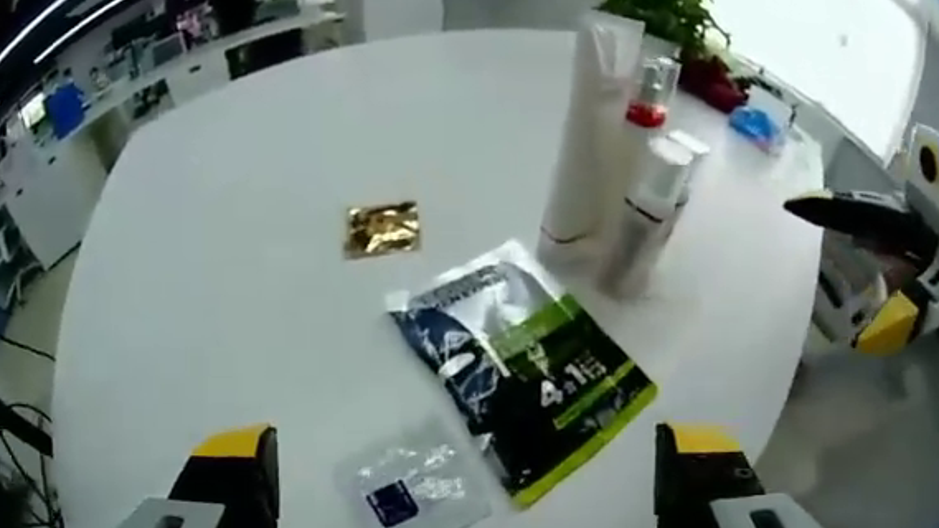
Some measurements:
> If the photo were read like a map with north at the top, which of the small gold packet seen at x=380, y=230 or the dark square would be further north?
the small gold packet
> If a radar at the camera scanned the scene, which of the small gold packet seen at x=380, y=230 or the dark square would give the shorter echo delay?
the dark square
